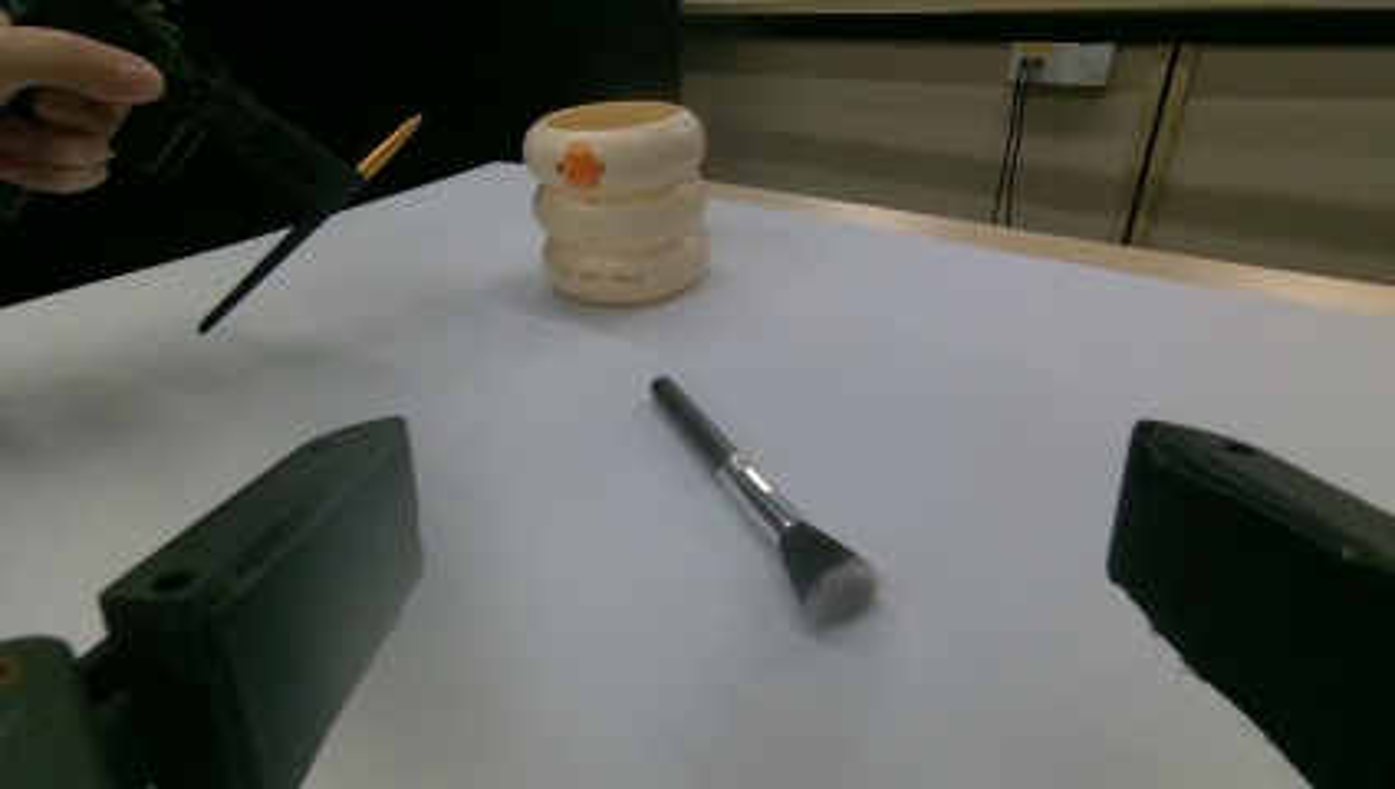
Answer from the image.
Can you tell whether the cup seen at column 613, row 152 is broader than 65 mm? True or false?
True

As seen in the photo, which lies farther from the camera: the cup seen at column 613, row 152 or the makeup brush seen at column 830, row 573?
The cup

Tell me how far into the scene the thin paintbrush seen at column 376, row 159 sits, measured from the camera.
About 35.2 cm

